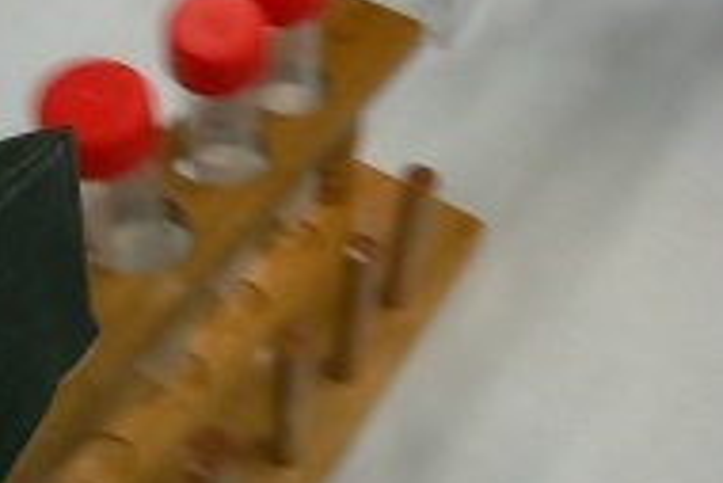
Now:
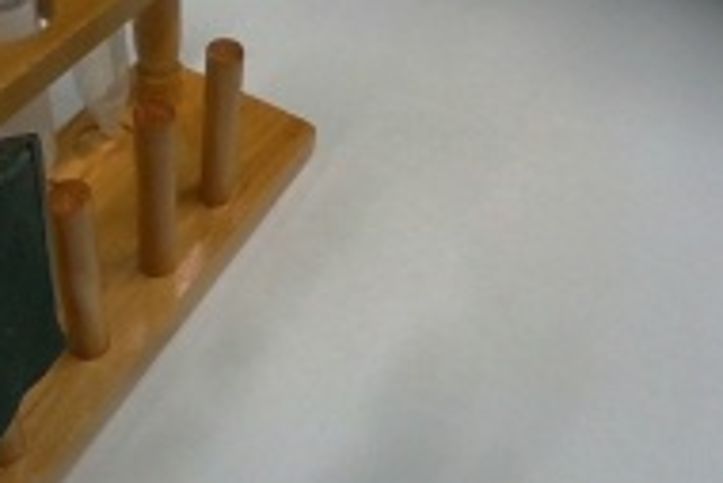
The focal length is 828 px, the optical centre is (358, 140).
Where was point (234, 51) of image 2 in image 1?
[425, 177]
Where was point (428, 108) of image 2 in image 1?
[593, 197]
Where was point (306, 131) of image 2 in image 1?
[480, 229]
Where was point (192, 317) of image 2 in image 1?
[374, 420]
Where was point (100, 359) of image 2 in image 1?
[297, 466]
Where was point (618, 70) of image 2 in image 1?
out of view
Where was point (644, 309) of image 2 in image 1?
out of view
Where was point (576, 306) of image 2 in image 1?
out of view
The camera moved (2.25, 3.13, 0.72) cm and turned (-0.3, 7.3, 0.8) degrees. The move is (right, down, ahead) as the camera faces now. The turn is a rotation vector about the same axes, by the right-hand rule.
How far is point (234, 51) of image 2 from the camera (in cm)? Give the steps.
Match in image 1: (425, 177)
Lens distortion: small
Corrected for the turn = (425, 177) rotated by (0.3, -7.3, -0.8) degrees = (320, 172)
Shift in y = 172 - 51 = 121 px
Pixels from centre = 172 - 140 = 32 px
Depth = (focal length * move down - pixels from centre * move ahead) / shift = (828 * 3.13 - 32 * 0.72) / 121 = (2591.64 - 23.04) / 121 = 2568.6 / 121 = 21.2 cm
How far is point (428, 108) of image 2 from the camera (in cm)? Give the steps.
Match in image 1: (593, 197)
Lens distortion: small
Corrected for the turn = (593, 197) rotated by (0.3, -7.3, -0.8) degrees = (483, 189)
Shift in y = 189 - 108 = 81 px
Pixels from centre = 189 - 140 = 49 px
Depth = (focal length * move down - pixels from centre * move ahead) / shift = (828 * 3.13 - 49 * 0.72) / 81 = (2591.64 - 35.28) / 81 = 2556.36 / 81 = 31.6 cm
